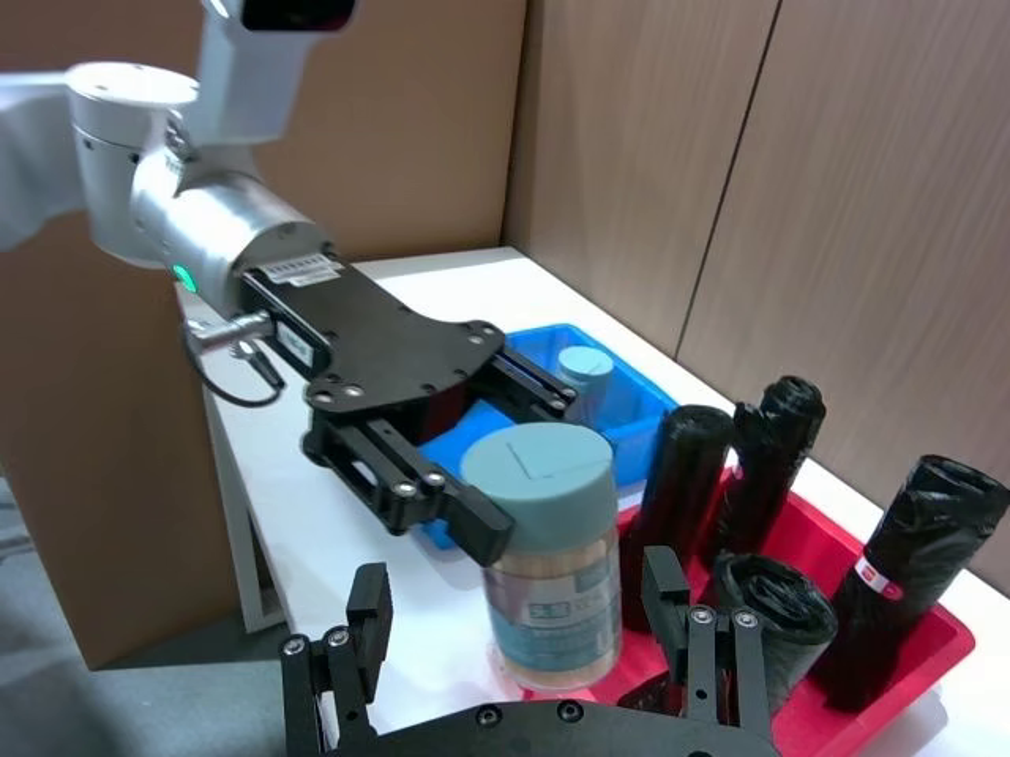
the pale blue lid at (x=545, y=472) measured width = 3.9 cm
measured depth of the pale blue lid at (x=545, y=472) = 19.2 cm
